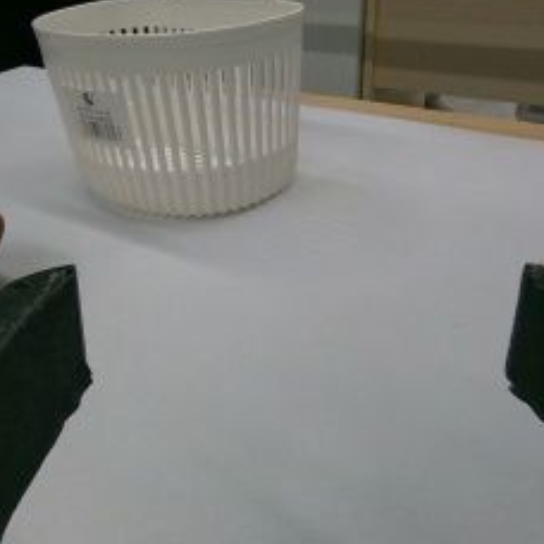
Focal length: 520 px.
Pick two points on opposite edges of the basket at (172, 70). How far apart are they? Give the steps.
Actual size ≈ 13.2 cm
Opposite edges: (56, 94), (297, 94)
Size in the image = 297 − 56 = 241 px
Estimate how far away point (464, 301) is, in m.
0.221
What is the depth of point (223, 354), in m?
0.204
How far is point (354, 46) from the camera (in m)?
1.430
